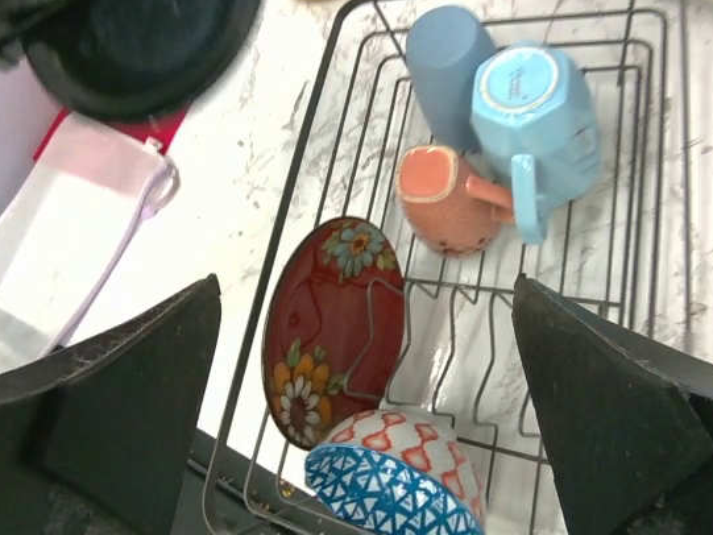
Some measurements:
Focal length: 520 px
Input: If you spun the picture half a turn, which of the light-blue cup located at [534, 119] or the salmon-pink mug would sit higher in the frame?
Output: the salmon-pink mug
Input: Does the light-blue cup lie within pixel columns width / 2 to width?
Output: yes
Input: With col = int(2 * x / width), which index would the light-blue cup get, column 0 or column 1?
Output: column 1
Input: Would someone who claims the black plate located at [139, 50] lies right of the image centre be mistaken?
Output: yes
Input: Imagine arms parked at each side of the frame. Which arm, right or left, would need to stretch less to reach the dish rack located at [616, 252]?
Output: right
